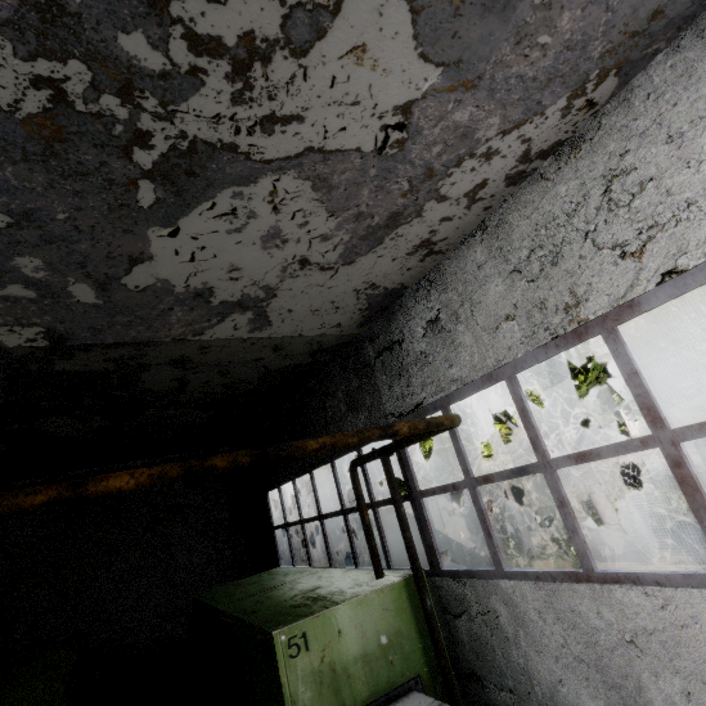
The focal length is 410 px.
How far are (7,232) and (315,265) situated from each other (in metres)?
3.11

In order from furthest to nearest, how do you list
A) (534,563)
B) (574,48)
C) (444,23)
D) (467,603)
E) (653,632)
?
(534,563), (467,603), (653,632), (574,48), (444,23)

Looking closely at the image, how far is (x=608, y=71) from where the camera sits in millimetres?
3668

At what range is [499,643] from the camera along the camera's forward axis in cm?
556

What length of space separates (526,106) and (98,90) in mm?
3494

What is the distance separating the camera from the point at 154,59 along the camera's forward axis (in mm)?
2576

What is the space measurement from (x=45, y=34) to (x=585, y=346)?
8558 mm

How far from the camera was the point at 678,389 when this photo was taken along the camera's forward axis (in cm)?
700

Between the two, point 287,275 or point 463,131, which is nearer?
point 463,131

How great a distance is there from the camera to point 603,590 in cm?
435

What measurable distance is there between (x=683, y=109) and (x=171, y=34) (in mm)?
4040

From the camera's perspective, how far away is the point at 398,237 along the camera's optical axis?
520 cm

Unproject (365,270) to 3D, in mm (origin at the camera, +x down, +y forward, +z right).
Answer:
(-1160, 5763, 170)

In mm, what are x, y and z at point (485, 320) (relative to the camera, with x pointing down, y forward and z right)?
(-426, 5429, 1723)

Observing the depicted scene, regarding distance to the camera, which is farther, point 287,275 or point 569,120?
point 287,275

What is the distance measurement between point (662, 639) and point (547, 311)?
3.28m

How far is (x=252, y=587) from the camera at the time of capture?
7874mm

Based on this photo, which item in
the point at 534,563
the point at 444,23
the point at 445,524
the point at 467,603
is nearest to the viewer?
the point at 444,23

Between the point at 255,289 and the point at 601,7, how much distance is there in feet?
14.1

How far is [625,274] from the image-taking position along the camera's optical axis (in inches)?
157

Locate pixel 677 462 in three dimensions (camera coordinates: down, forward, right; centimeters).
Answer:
(97, 377, 288)

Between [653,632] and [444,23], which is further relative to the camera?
[653,632]

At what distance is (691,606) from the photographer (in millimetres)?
3713
